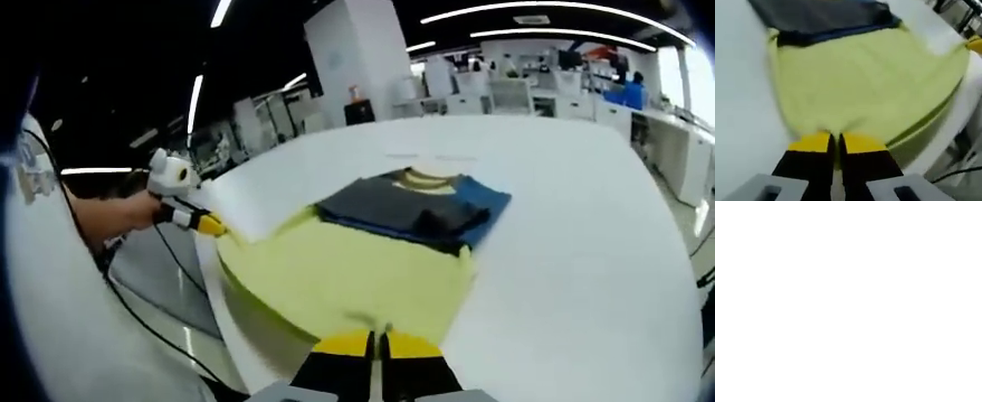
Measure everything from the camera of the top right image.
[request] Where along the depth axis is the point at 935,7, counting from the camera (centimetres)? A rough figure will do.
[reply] 76 cm
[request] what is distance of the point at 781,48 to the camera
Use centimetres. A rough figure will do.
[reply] 23 cm
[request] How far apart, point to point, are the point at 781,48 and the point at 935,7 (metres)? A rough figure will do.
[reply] 0.86 m
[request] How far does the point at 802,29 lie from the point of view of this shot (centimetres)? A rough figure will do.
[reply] 26 cm
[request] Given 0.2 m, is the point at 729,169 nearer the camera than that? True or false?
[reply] true
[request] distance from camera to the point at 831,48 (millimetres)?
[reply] 274 mm
